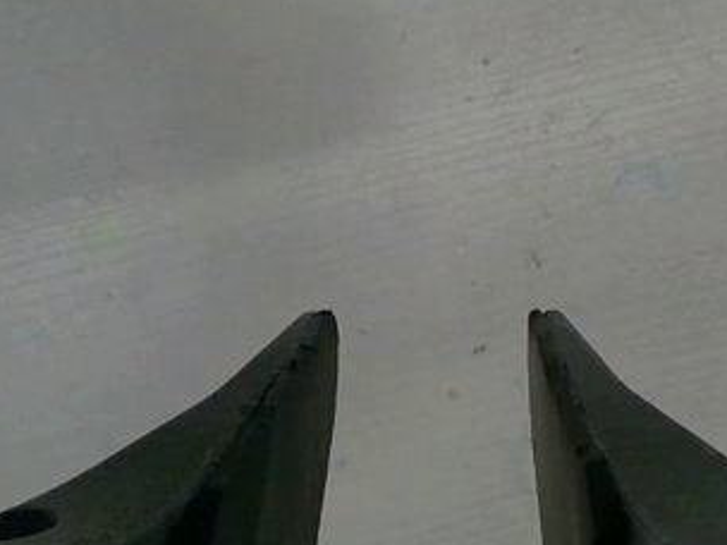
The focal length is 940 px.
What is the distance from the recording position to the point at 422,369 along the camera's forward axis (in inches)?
10.28

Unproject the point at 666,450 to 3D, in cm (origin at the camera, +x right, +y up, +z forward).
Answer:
(2.9, -1.7, 8.9)

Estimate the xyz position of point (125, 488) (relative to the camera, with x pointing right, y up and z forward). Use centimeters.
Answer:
(-2.0, -1.9, 8.7)

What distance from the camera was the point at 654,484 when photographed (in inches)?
3.20

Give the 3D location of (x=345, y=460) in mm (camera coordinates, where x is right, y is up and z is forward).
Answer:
(-4, -52, 270)

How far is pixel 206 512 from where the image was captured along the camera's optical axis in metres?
0.081

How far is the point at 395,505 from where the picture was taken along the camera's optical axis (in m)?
0.279

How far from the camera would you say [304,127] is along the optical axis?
0.230 meters

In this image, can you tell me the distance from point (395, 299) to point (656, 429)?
0.157 meters

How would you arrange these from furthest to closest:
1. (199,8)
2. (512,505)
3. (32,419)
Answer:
(512,505), (32,419), (199,8)

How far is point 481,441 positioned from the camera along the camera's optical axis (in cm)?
27.3

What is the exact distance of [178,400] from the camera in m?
0.257

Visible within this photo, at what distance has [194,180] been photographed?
233 millimetres

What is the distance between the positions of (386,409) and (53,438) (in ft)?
0.282

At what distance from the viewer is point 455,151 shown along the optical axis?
9.29 inches

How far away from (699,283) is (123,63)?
165 mm

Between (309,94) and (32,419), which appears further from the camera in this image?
(32,419)

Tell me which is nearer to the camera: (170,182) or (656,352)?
(170,182)

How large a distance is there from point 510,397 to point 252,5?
0.130m

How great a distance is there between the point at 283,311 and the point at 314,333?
0.373 feet

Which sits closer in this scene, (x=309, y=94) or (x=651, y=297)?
(x=309, y=94)

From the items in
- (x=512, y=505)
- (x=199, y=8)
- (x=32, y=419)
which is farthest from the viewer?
(x=512, y=505)
